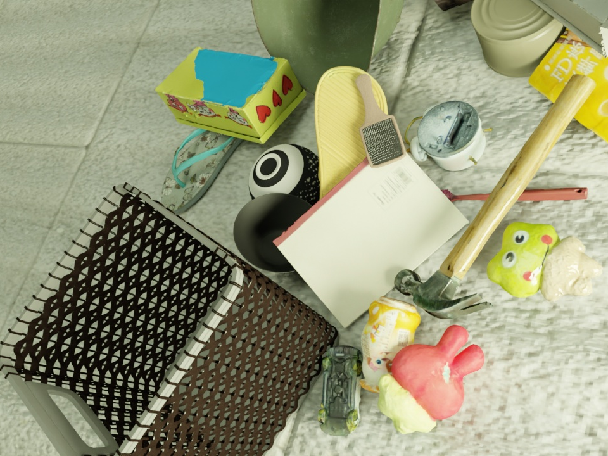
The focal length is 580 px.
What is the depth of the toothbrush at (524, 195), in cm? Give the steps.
Edge pixels: (446, 196), (586, 194)
Physical size across the line of sight ≈ 17.4 cm
Size in the image = √((586 - 446)² + (196 - 194)²) = 140 px
Depth = focal length · physical size / size in the image = 580 · 17.4 / 140 = 72.1 cm
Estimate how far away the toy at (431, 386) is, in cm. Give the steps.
Edge pixels: (381, 412), (479, 346)
Physical size across the line of sight ≈ 13.1 cm
Size in the image = √((479 - 381)² + (412 - 346)²) = 118 px
Depth = focal length · physical size / size in the image = 580 · 13.1 / 118 = 64.4 cm
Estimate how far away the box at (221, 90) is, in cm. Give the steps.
Edge pixels: (169, 74), (297, 106)
Physical size across the line of sight ≈ 21.2 cm
Size in the image = √((297 - 169)² + (106 - 74)²) = 132 px
Depth = focal length · physical size / size in the image = 580 · 21.2 / 132 = 93.2 cm
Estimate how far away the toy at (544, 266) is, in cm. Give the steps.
Edge pixels: (486, 267), (602, 267)
Physical size across the line of sight ≈ 12.9 cm
Size in the image = 602 - 486 = 116 px
Depth = focal length · physical size / size in the image = 580 · 12.9 / 116 = 64.5 cm
